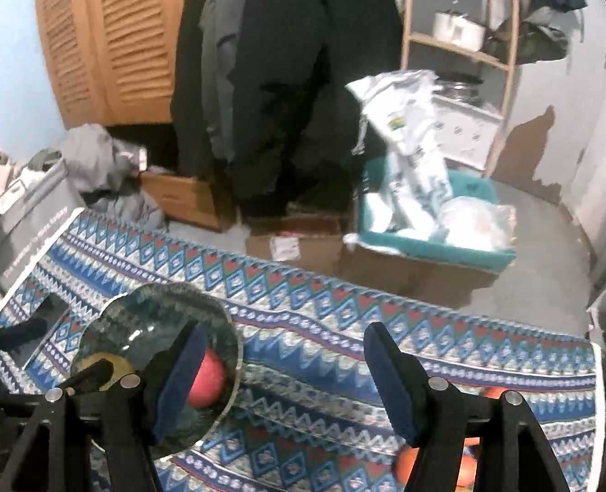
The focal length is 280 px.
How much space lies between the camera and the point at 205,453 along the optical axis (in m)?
0.23

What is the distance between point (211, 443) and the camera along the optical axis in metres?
0.24

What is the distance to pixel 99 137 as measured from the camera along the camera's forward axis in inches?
26.11

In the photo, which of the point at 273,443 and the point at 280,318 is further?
the point at 280,318

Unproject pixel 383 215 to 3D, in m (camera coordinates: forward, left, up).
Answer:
(0.580, -0.169, 0.065)

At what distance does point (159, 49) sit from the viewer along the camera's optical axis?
52.4 centimetres

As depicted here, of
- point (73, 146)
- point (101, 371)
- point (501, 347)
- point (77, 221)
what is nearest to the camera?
point (101, 371)

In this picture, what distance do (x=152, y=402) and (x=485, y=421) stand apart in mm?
96

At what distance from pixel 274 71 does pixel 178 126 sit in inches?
11.80

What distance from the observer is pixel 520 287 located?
0.85 m

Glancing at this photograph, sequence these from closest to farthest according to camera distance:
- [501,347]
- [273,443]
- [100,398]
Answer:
[100,398] → [273,443] → [501,347]

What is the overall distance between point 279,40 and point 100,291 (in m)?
0.54

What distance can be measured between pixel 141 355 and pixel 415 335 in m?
0.37

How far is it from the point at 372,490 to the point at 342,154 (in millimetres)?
595

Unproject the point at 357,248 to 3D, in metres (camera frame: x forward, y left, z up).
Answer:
(0.541, -0.106, -0.004)

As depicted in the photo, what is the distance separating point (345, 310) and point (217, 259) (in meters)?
0.21

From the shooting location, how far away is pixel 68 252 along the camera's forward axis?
0.43 meters

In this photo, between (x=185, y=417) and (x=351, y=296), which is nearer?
(x=185, y=417)

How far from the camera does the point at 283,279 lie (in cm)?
39.4

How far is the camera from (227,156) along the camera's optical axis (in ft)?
1.99

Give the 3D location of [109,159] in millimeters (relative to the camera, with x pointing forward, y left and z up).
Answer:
(681, 580, 271)

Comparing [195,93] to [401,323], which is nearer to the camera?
[401,323]

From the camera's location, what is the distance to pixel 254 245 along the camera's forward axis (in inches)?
30.13
